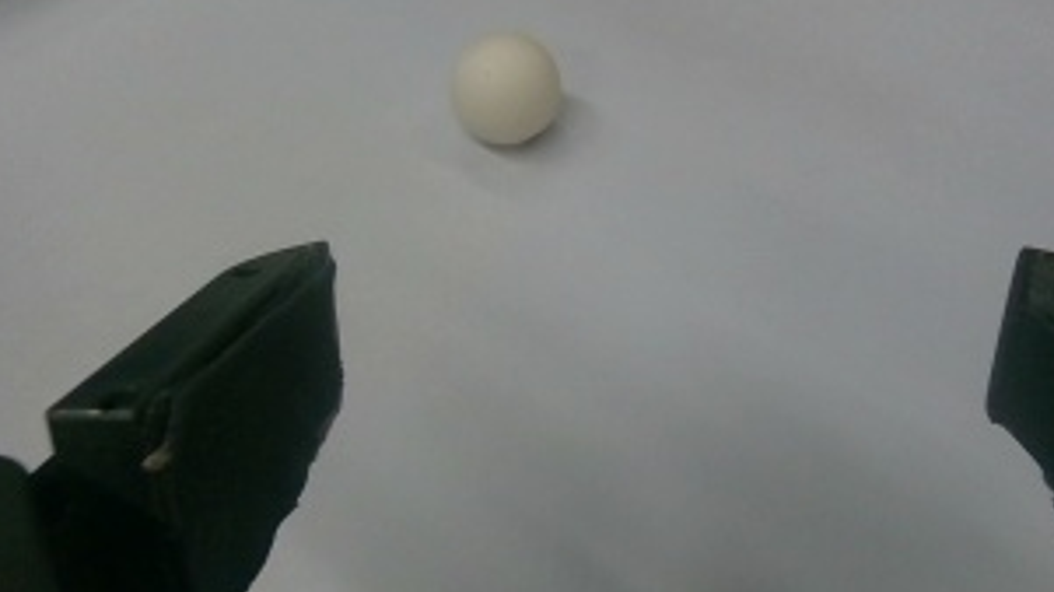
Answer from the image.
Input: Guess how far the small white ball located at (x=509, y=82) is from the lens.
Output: 25.7cm
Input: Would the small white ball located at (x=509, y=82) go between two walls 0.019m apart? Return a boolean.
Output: False
